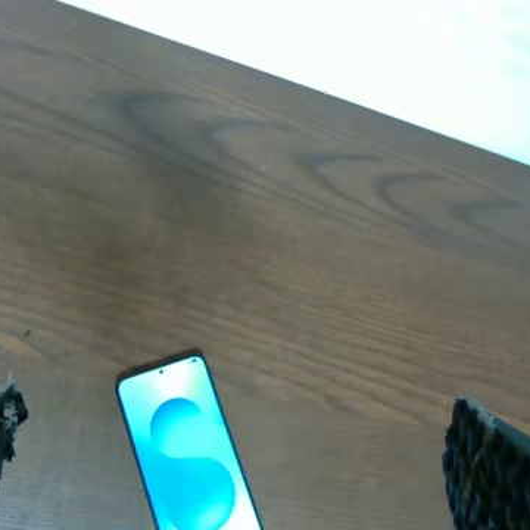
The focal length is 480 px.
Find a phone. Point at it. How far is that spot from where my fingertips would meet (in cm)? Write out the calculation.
Where the fingertips would meet: at (228, 434), depth ≈ 9.5 cm
Phone: at (168, 402), depth ≈ 37.8 cm
Forward = object depth − fingertip depth = 37.8 − 9.5 = 28.3 cm
Right of the fingertips ≈ -5.0 cm
Down from the fingertips ≈ 7.5 cm
Total distance = √(forward² + right² + down²) = √(28.3² + (-5.0)² + 7.5²) = 29.7 cm
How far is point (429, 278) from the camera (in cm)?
51.3
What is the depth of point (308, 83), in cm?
54.8
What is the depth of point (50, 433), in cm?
35.4
